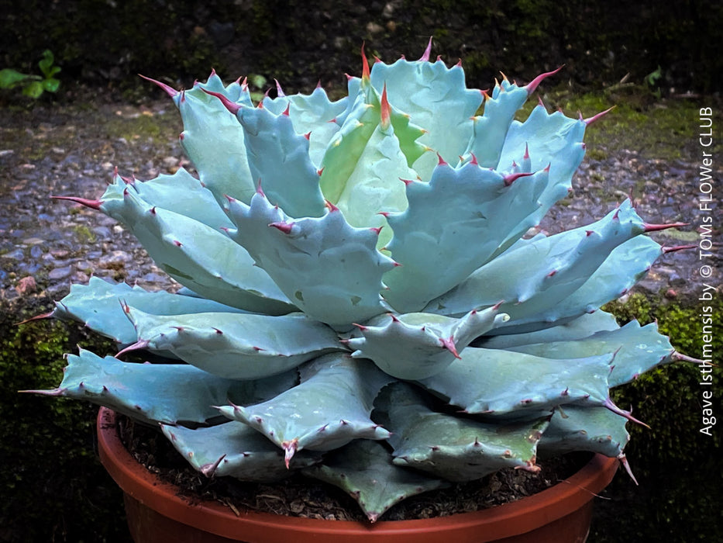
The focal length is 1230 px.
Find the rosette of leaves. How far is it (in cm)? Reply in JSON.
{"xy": [370, 288], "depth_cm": 47.1}
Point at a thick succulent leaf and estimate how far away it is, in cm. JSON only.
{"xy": [159, 389], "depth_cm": 50.7}
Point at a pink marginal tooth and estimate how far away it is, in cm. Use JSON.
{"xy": [81, 201], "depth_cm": 48.4}
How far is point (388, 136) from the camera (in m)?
0.51
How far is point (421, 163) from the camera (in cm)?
52.5
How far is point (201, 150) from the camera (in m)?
0.52
